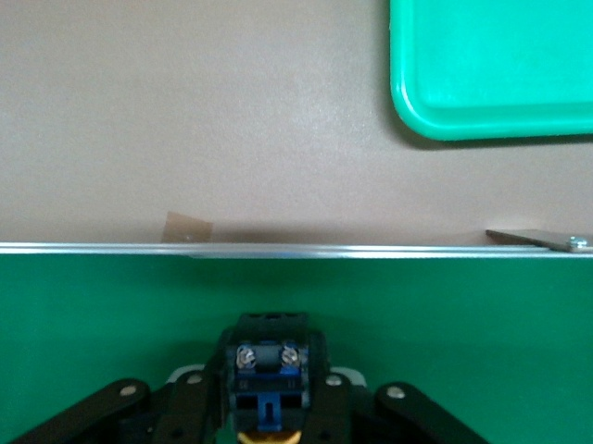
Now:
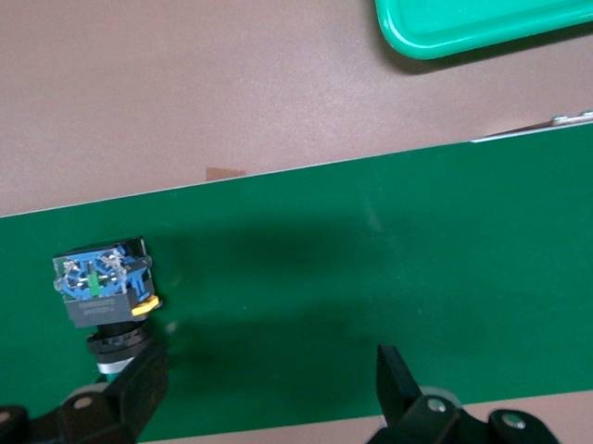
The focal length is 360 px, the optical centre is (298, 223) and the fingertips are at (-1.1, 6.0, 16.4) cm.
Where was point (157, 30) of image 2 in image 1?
[136, 45]
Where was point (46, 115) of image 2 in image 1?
out of view
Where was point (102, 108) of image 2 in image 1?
[56, 122]
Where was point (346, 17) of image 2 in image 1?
[356, 72]
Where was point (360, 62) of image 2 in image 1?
[363, 125]
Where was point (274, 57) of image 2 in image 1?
[267, 102]
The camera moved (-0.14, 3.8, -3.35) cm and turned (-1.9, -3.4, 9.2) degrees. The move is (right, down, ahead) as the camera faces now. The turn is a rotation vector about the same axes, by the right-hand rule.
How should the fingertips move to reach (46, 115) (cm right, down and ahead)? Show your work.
In image 1: out of view, so can't triangulate
Estimated depth: about 26.2 cm
Right of the camera: about -18.6 cm
Down from the camera: about -8.0 cm
Offset = (right, down, depth) - fingertips = (-18.6, -8.0, 26.2) - (-1.1, 6.0, 16.4) = (-17.5, -14.0, 9.8) cm
If I closed now, would that point be between the fingertips? no
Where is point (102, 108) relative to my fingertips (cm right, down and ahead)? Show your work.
In image 1: (56, 122)
Lens distortion: small
Corrected for the turn = (56, 122) rotated by (1.9, 3.4, -9.2) degrees = (71, 150)
Parallax in y = 150 - 108 = 42 px
Pixels from centre = 150 - 223 = -73 px
Depth = (focal length * move down - pixels from centre * move ahead) / parallax = (360 * 3.8 - (-73) * (-3.35)) / 42 = (1368 - 244.55) / 42 = 1123.45 / 42 = 26.7 cm
Right of the camera: about -14.8 cm
Down from the camera: about -8.6 cm
Offset = (right, down, depth) - fingertips = (-14.8, -8.6, 26.7) - (-1.1, 6.0, 16.4) = (-13.7, -14.6, 10.3) cm
If I closed now, would that point be between the fingertips? no
